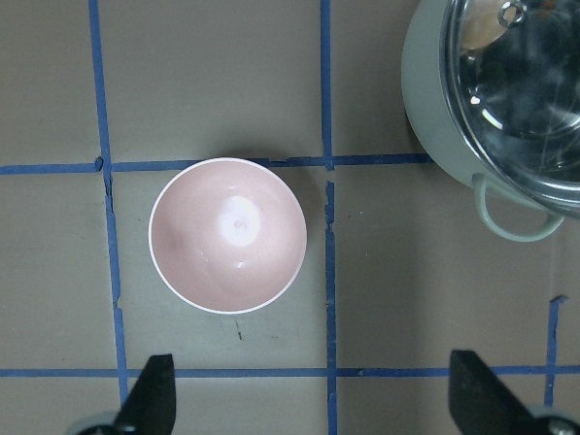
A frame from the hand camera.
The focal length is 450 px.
- Compute the depth of the lid at (x=498, y=16) in camera coordinates. Tell me briefly.
- Looks like 13 in.
- Compute the depth of the pink bowl at (x=226, y=226) in camera coordinates. Tell me briefly.
- Looks like 19 in.
- how far left or right do the fingers have to go to be in line with the lid at (x=498, y=16)
Tell me briefly.
- My estimate is 6 in right.
- Gripper pointing at the pink bowl at (x=226, y=226) with under 1 in of offset from its axis? Return a boolean.
- False
